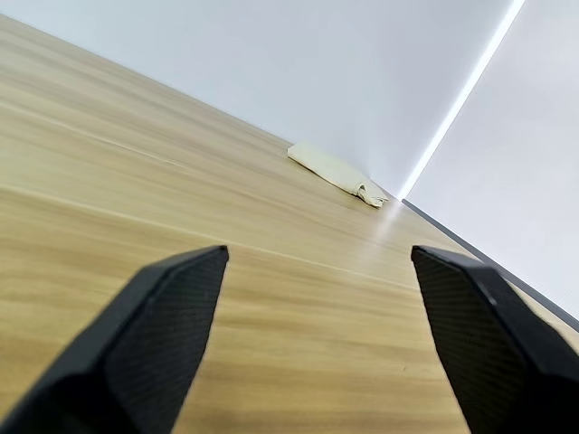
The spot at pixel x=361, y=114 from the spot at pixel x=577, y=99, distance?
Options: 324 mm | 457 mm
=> 457 mm
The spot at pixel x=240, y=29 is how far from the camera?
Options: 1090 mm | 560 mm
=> 560 mm
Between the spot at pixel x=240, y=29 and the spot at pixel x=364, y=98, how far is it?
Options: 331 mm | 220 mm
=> 331 mm
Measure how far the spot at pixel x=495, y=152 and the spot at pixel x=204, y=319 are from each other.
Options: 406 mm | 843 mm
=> 843 mm
